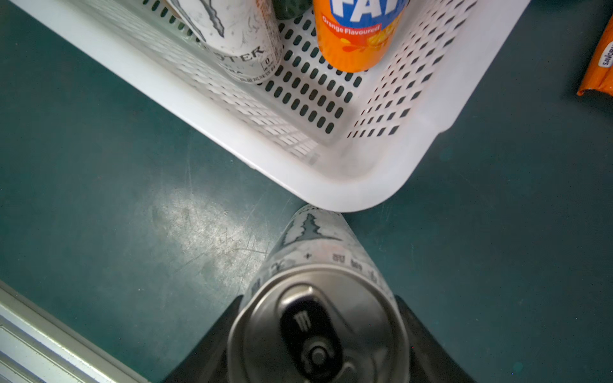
Using column numbers that increase to the right, is the column of the silver-white can seen at [235, 26] the bigger number compared with the orange aluminium Fanta can seen at [356, 26]?
no
Someone behind the camera is looking at the orange aluminium Fanta can seen at [356, 26]. Which way should they turn their head to see the silver-white can seen at [235, 26], right or left?
left
If a loop walks image rows from top to bottom, which of the tall silver can seen at [318, 327] or the orange aluminium Fanta can seen at [356, 26] does it hit last?
the tall silver can
